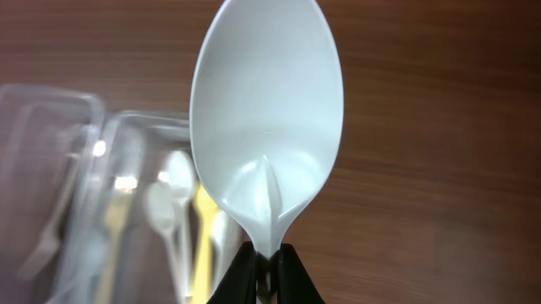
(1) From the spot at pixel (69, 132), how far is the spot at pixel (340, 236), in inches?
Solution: Close to 14.9 in.
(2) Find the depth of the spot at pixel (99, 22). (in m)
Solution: I'd say 0.407 m.
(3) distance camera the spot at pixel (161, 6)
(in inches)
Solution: The depth is 15.8 in.
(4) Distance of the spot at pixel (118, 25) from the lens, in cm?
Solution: Close to 40.3 cm.
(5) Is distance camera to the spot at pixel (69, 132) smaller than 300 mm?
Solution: no
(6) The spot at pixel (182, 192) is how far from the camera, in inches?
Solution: The depth is 13.7 in.
